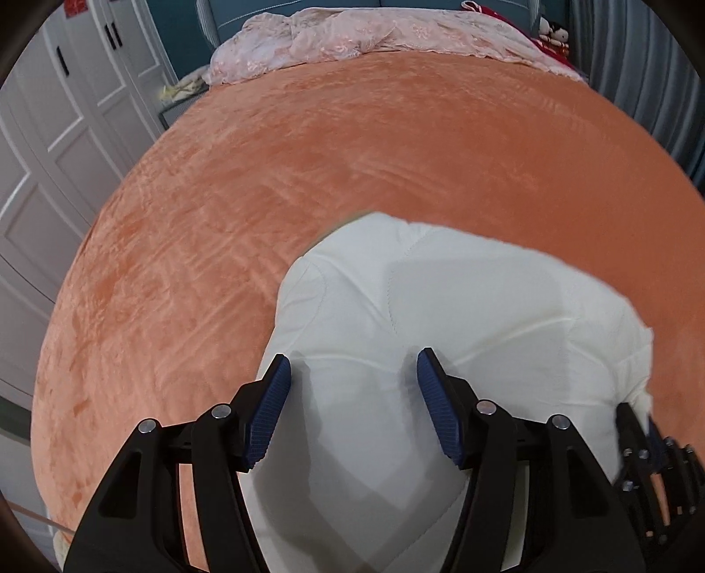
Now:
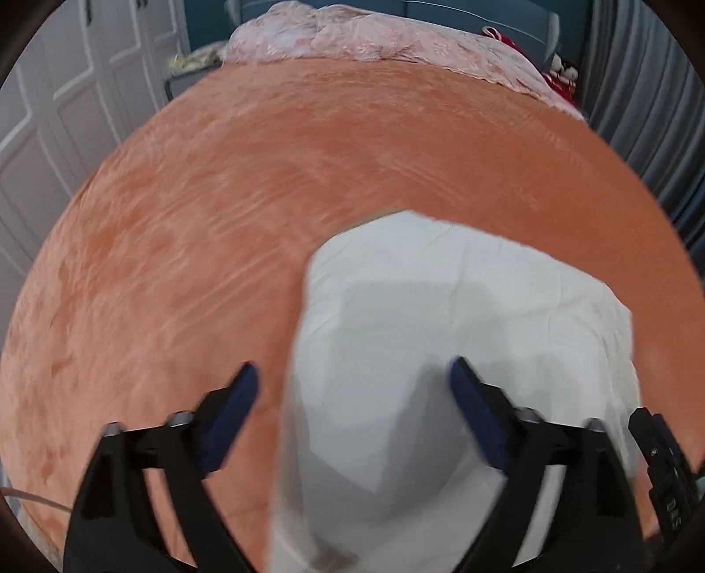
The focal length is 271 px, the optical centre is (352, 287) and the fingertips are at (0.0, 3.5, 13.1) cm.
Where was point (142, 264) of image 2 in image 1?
[138, 307]
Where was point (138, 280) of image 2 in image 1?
[135, 324]
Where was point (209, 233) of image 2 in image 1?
[190, 272]
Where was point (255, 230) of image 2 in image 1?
[230, 264]
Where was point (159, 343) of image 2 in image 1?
[155, 381]
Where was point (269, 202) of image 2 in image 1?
[242, 233]
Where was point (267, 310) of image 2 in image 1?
[240, 346]
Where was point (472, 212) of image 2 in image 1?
[454, 208]
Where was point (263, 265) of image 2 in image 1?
[238, 299]
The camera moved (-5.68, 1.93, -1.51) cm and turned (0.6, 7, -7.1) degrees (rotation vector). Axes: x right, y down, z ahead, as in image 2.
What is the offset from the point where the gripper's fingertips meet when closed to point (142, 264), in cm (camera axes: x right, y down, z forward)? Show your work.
Same point in image 1: (138, 307)
Lens distortion: too large to triangulate
Estimated depth ≈ 23.5 cm
Right of the camera ≈ -23.4 cm
Down from the camera ≈ -2.6 cm
Offset = (right, down, depth) - fingertips = (-23.4, -2.6, 23.5) - (0.0, 3.5, 13.1) = (-23.4, -6.1, 10.4) cm
Between the fingers? no
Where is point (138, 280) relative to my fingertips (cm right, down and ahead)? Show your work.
Same point in image 1: (135, 324)
Lens distortion: too large to triangulate
Estimated depth ≈ 22.3 cm
Right of the camera ≈ -23.0 cm
Down from the camera ≈ -0.7 cm
Offset = (right, down, depth) - fingertips = (-23.0, -0.7, 22.3) - (0.0, 3.5, 13.1) = (-23.0, -4.2, 9.2) cm
Between the fingers? no
